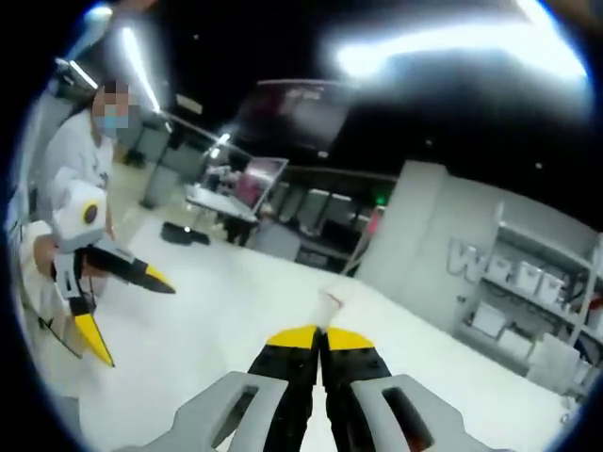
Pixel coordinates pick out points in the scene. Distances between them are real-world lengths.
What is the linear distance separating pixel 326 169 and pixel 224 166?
90.25 inches

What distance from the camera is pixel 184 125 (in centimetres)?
292.9

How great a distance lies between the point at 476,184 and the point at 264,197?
118.80 inches

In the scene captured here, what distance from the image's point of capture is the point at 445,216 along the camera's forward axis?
7.907ft

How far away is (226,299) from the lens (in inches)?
14.03

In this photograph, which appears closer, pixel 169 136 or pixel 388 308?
pixel 388 308

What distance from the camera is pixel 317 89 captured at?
0.669m

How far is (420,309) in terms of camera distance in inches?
88.00

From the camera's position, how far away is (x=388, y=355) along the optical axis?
0.405 m

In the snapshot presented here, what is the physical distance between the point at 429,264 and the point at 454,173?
1487 millimetres

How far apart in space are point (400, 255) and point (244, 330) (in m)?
2.613

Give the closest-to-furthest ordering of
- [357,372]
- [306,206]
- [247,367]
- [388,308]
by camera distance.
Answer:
[357,372], [247,367], [388,308], [306,206]

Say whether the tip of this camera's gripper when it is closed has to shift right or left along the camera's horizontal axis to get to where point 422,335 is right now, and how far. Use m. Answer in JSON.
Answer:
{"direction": "right", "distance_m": 0.435}

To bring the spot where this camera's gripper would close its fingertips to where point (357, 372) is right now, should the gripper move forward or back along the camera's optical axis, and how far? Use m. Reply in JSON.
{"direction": "back", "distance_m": 0.066}

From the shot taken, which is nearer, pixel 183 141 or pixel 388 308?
pixel 388 308

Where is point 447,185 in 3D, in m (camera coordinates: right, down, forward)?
(2.023, -0.732, 2.483)

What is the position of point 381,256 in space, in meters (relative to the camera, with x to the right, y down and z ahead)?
(0.966, 0.324, 2.746)

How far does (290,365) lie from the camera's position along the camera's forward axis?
6.6cm

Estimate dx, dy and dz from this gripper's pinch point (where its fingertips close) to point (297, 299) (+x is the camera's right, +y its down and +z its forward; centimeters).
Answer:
(-5.7, 12.8, 40.8)

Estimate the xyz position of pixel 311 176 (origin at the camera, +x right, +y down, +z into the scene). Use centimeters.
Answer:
(-5.7, -137.7, 464.1)

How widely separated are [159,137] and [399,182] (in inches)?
176.01

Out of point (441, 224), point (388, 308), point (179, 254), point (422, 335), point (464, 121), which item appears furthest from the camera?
point (441, 224)

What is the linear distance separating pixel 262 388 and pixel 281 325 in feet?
1.144

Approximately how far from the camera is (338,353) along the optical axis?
0.076 metres

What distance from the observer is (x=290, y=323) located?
0.393m

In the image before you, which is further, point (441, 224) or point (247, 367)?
point (441, 224)

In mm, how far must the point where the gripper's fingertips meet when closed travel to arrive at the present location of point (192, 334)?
219
